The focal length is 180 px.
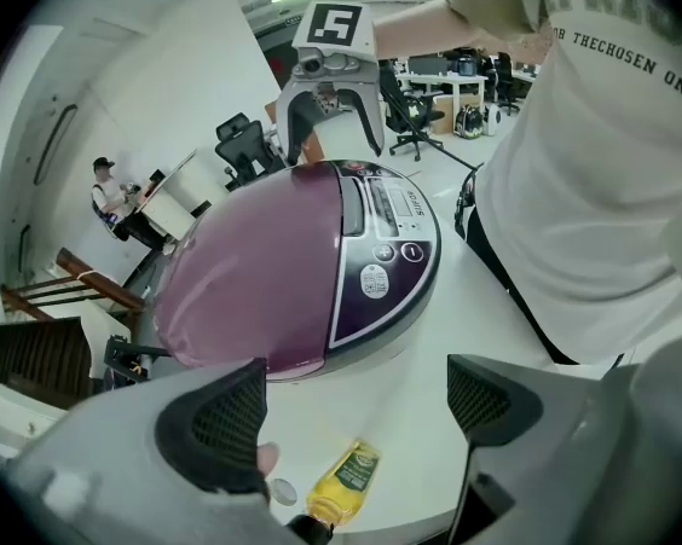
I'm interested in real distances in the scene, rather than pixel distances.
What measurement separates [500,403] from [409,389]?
0.244 m

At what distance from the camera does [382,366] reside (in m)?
0.263

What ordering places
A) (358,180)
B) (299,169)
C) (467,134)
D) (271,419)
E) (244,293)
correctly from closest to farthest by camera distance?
(244,293) < (358,180) < (299,169) < (271,419) < (467,134)

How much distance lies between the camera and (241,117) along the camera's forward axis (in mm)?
1280

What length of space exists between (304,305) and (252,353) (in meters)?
0.044

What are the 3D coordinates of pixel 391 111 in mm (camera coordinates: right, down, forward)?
(491, -1669, 1465)

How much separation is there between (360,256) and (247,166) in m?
2.199

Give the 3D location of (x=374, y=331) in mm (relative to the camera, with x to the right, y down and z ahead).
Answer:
(18, 34, 98)

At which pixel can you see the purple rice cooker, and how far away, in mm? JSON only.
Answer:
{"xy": [292, 268], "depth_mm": 120}

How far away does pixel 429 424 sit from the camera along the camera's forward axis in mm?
199

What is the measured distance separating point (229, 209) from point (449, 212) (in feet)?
5.112

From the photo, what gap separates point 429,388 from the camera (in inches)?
8.86

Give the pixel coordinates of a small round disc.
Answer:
[282,492]

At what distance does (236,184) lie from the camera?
2.187 metres

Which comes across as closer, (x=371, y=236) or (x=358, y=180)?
(x=371, y=236)

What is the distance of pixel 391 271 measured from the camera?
0.112 metres

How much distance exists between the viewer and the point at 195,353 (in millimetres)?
102

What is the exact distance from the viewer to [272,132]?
1764 millimetres

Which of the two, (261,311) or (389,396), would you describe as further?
(389,396)
